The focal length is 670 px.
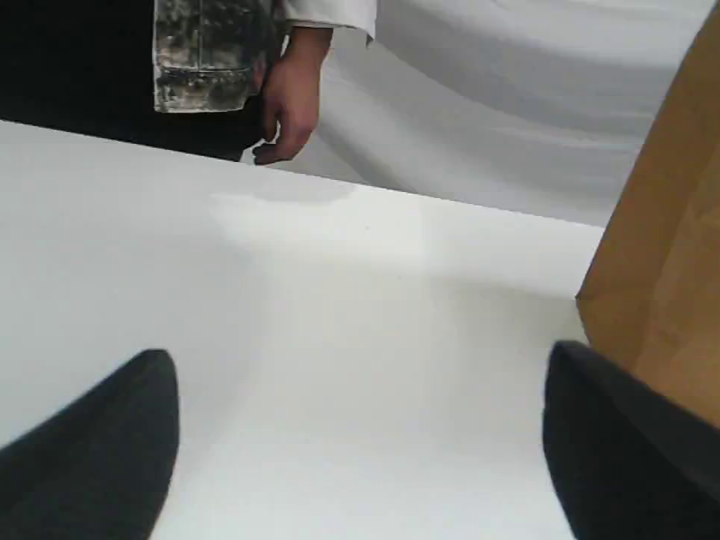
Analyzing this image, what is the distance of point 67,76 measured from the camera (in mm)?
681

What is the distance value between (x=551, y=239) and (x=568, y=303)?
4.28 inches

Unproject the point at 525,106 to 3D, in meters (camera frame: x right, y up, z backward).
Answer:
(0.299, 0.297, -1.216)

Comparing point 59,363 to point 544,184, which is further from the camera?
point 544,184

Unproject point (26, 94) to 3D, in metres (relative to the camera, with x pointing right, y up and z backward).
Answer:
(-0.344, 0.181, -0.689)

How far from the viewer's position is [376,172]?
49.57 inches

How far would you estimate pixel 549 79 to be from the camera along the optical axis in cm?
119.1

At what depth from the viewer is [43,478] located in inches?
2.99

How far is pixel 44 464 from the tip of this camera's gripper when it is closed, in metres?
0.06

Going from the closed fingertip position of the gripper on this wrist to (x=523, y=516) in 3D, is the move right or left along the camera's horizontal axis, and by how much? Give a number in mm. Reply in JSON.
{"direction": "right", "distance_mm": 83}

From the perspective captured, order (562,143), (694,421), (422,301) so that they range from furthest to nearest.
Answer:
(562,143) > (422,301) > (694,421)

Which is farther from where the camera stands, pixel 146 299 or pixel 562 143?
pixel 562 143

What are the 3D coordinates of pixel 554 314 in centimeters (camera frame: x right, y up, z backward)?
(15.1, -3.4, -53.1)

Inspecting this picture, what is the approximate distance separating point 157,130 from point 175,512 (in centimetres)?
50.6

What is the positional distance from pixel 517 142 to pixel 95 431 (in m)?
1.24

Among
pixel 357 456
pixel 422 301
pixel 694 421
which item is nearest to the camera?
pixel 694 421

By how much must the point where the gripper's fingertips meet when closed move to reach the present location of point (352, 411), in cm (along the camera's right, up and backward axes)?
(-0.5, -6.0, -27.6)

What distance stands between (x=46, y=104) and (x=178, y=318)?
0.39m

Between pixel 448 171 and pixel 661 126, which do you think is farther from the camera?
pixel 448 171

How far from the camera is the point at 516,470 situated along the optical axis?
384mm

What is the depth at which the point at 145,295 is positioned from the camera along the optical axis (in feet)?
1.50

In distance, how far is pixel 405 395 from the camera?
0.42 m

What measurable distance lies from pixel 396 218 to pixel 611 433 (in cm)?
53.2

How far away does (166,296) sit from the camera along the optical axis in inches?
18.07

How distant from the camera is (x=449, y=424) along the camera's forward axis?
0.41 metres

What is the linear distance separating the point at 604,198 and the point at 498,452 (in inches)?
41.92

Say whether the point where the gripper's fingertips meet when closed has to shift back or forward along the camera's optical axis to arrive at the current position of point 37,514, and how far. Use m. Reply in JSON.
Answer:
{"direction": "back", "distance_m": 0.052}
